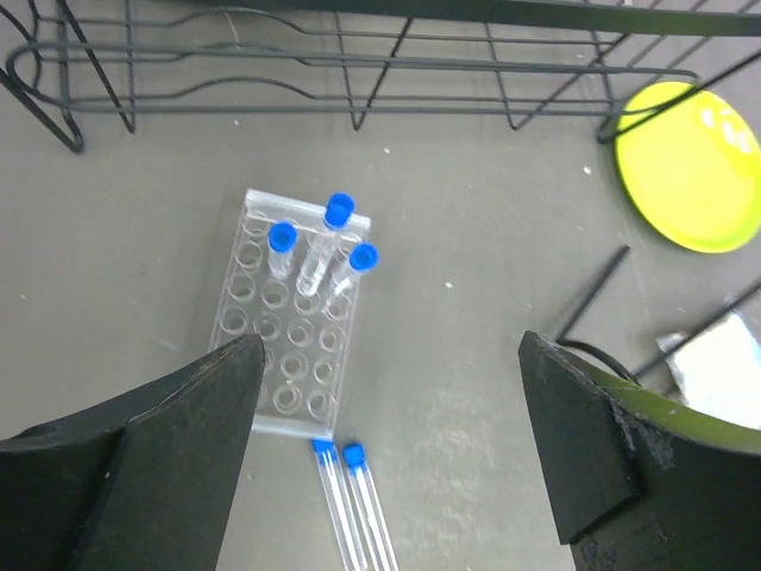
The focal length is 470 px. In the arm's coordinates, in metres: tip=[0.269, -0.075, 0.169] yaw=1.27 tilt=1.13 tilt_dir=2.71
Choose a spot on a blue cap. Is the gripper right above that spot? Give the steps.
Blue cap: pixel (339, 208)
Spot straight below the gripper: (335, 370)
Offset right in the image: about -0.008 m
Offset up in the image: about 0.073 m
Image right, in the arm's axes = (cos(yaw), sin(yaw)) = (cos(1.27), sin(1.27)) = (0.296, 0.955)
Image up, in the arm's axes = (-sin(yaw), cos(yaw)) = (-0.955, 0.296)
Move = offset right * image right + offset up * image up = -0.008 * (0.296, 0.955) + 0.073 * (-0.955, 0.296) = (-0.072, 0.014) m
Goal = tip + move = (0.269, -0.075) + (-0.072, 0.014) = (0.197, -0.061) m
Distance to move = sqrt((-0.072)^2 + 0.014^2) = 0.073 m
Lined up (within 0.02 m)? 0.073 >= 0.02, so no
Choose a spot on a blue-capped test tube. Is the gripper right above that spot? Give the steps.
Blue-capped test tube: pixel (360, 478)
Spot straight below the gripper: (335, 370)
Offset right in the image: about 0.022 m
Offset up in the image: about -0.063 m
Image right, in the arm's axes = (cos(yaw), sin(yaw)) = (cos(1.27), sin(1.27)) = (0.296, 0.955)
Image up, in the arm's axes = (-sin(yaw), cos(yaw)) = (-0.955, 0.296)
Move = offset right * image right + offset up * image up = 0.022 * (0.296, 0.955) + (-0.063) * (-0.955, 0.296) = (0.067, 0.002) m
Goal = tip + move = (0.269, -0.075) + (0.067, 0.002) = (0.336, -0.073) m
Distance to move = sqrt(0.067^2 + 0.002^2) = 0.067 m
Lined up (within 0.02 m)? 0.067 >= 0.02, so no
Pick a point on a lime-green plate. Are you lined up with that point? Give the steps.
Lime-green plate: pixel (687, 163)
Spot straight below the gripper: (335, 370)
Offset right in the image: about 0.302 m
Offset up in the image: about 0.180 m
Image right, in the arm's axes = (cos(yaw), sin(yaw)) = (cos(1.27), sin(1.27)) = (0.296, 0.955)
Image up, in the arm's axes = (-sin(yaw), cos(yaw)) = (-0.955, 0.296)
Move = offset right * image right + offset up * image up = 0.302 * (0.296, 0.955) + 0.180 * (-0.955, 0.296) = (-0.083, 0.342) m
Goal = tip + move = (0.269, -0.075) + (-0.083, 0.342) = (0.186, 0.267) m
Distance to move = sqrt((-0.083)^2 + 0.342^2) = 0.352 m
Lined up (within 0.02 m)? 0.352 >= 0.02, so no
